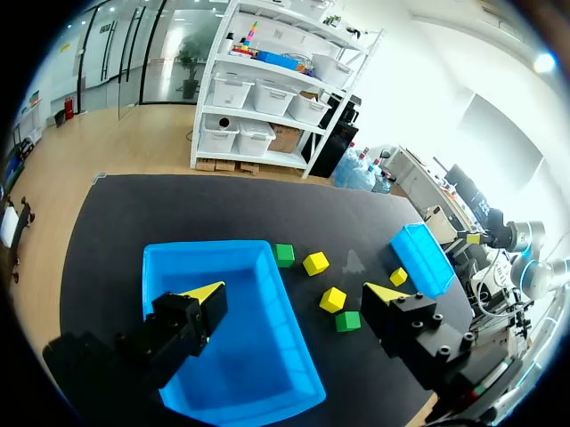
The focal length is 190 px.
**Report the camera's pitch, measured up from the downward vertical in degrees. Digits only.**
48

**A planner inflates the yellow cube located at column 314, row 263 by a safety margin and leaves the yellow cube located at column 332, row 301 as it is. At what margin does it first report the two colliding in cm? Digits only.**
3.6

